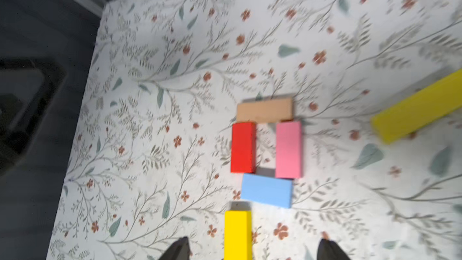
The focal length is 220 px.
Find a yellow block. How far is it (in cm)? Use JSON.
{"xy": [238, 241], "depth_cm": 25.2}
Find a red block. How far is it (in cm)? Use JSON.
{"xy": [243, 147], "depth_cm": 27.8}
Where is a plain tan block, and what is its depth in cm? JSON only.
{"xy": [264, 109], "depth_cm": 27.9}
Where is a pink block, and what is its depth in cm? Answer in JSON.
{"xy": [288, 150], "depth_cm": 25.3}
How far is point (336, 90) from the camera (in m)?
0.262
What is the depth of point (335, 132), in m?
0.251
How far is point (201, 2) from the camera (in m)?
0.400
